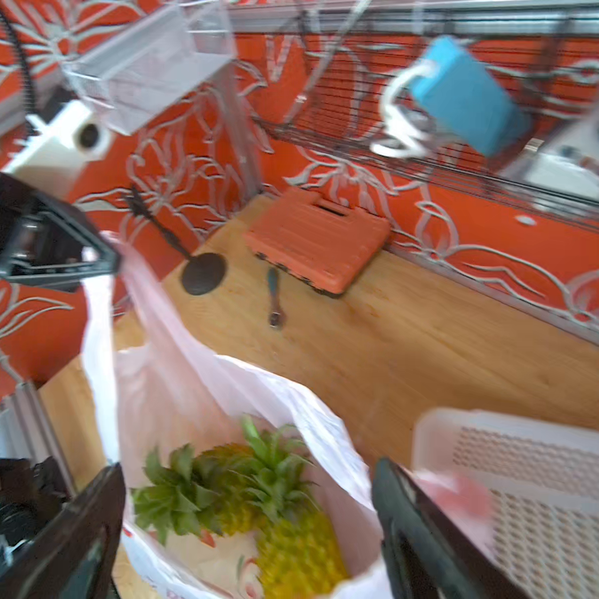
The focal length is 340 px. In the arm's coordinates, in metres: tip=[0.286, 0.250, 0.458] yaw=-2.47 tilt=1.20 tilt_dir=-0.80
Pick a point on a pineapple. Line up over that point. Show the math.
Pineapple: at (274, 508)
Where the gripper would land: (345, 583)
Error right in the picture ≈ -0.056 m
Error up in the picture ≈ 0.051 m
Picture right, in the arm's axes = (cos(yaw), sin(yaw)) = (cos(-2.47), sin(-2.47)) = (-0.783, -0.622)
Picture up, in the arm's axes = (-sin(yaw), cos(yaw)) = (0.622, -0.783)
Move = error right × picture right + error up × picture up = -0.056 × (-0.783, -0.622) + 0.051 × (0.622, -0.783) = (0.076, -0.005) m
Target = tip + move = (0.286, 0.250) + (0.076, -0.005) = (0.362, 0.245) m
Distance to move = √(0.076² + (-0.005)²) = 0.076 m
Lined up before the move (within 0.02 m)? 0.076 ≥ 0.02, so no
